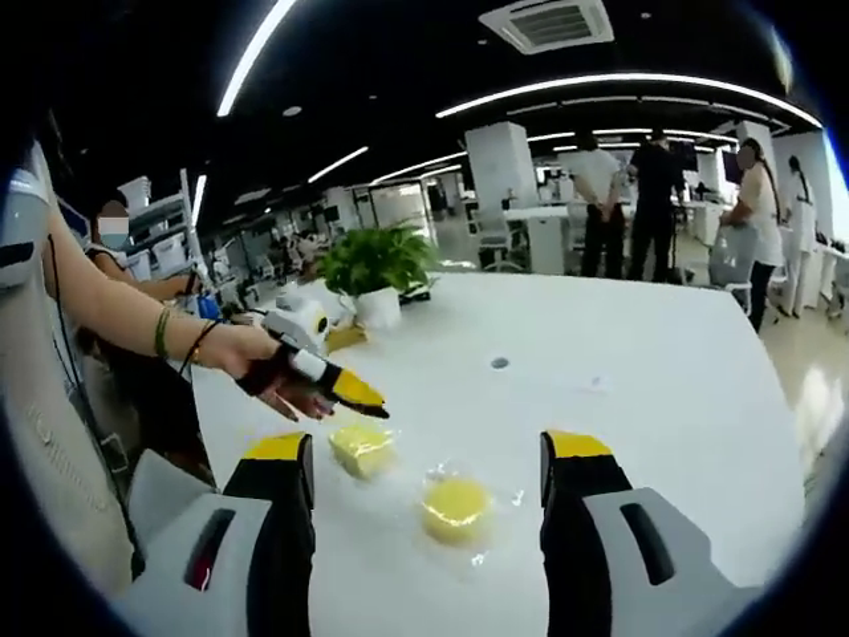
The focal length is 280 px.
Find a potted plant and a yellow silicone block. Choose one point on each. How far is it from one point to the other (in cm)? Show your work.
Potted plant: pixel (376, 264), depth ≈ 79.3 cm
Yellow silicone block: pixel (455, 504), depth ≈ 27.4 cm
Gap across the image ≈ 41.0 cm
Depth gap = 79.3 − 27.4 = 51.9 cm
Distance = √(gap across the image² + depth gap²) = √(41.0² + 51.9²) = 66.1 cm
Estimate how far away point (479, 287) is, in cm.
107.0
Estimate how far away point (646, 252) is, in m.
2.027
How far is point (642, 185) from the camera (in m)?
1.765
